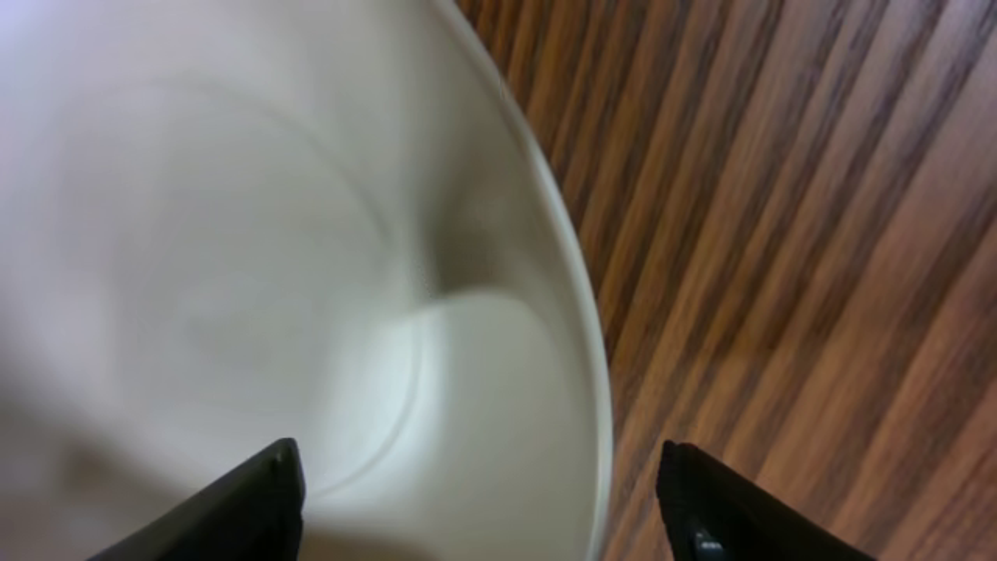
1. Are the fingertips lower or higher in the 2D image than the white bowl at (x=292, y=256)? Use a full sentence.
In the 2D image, the fingertips appear lower than the white bowl at (x=292, y=256).
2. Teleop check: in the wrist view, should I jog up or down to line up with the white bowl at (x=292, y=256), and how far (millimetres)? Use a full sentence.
Viewed through the wrist-mounted camera, the white bowl at (x=292, y=256) is displaced vertically from the gripper's boresight by 26 millimeters up.
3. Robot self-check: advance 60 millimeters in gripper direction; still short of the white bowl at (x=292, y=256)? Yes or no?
no
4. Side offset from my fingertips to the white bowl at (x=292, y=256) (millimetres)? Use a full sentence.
To be in line with the white bowl at (x=292, y=256), the fingertips should slide 48 millimeters left.
